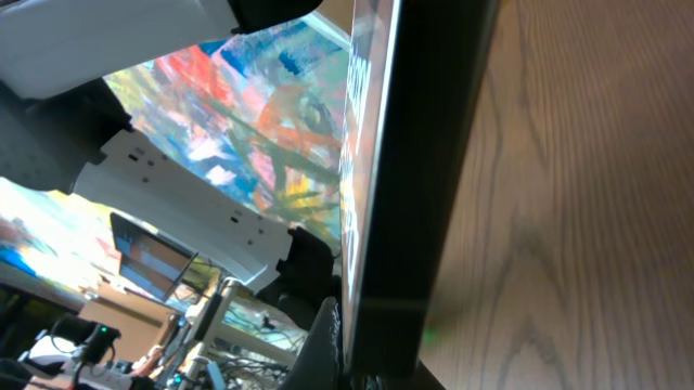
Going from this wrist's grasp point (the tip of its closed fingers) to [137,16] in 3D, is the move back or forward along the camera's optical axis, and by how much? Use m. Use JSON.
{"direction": "forward", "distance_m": 0.104}

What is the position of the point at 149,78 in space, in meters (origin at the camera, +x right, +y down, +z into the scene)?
(-0.597, -0.352, 1.070)

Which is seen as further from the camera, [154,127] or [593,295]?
[154,127]

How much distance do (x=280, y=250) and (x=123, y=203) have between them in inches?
5.77

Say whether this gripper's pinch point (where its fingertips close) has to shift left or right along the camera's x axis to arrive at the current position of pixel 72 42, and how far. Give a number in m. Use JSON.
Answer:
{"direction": "left", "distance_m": 0.166}

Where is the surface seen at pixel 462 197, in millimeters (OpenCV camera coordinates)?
(150, 6, 446)

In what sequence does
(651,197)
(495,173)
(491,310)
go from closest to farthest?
(651,197) → (491,310) → (495,173)

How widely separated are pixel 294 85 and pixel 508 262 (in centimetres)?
75.8

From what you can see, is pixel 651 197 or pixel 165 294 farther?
pixel 165 294

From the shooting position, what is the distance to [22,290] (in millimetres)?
4655

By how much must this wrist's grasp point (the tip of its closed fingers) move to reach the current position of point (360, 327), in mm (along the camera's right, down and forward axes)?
(3, -12, -35)

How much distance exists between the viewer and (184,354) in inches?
57.14

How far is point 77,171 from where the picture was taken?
0.913ft

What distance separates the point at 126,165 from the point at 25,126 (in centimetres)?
6.9

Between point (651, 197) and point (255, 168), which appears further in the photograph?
point (255, 168)

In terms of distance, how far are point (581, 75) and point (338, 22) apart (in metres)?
0.53

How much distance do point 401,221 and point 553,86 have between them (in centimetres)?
43.8

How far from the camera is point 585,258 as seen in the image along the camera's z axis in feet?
0.88

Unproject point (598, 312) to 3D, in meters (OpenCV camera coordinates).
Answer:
(0.177, 0.083, 0.242)

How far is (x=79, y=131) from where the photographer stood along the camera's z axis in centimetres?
28.3

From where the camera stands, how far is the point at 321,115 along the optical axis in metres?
0.99

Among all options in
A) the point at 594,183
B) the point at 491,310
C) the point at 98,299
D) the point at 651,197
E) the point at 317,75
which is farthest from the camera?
the point at 98,299

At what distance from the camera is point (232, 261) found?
1.125 feet

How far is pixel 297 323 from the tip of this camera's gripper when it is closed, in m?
0.30

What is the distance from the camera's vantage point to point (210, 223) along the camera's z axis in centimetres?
32.7

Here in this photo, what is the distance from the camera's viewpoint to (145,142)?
0.32 m

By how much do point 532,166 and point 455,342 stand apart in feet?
0.65
